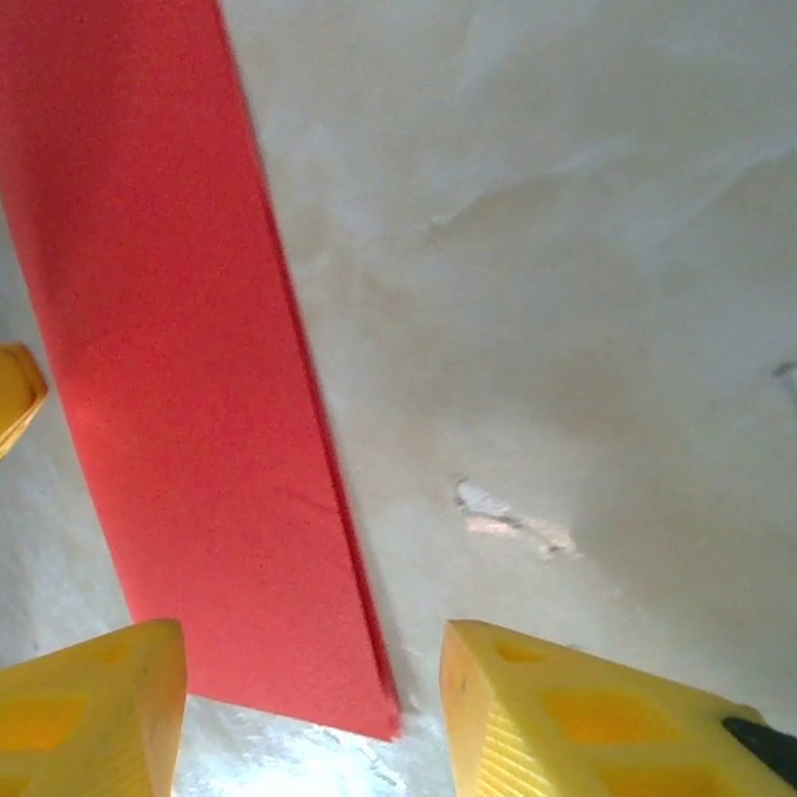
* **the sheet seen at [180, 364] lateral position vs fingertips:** 1.2 inches to the left.
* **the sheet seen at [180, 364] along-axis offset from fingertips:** 2.9 inches.
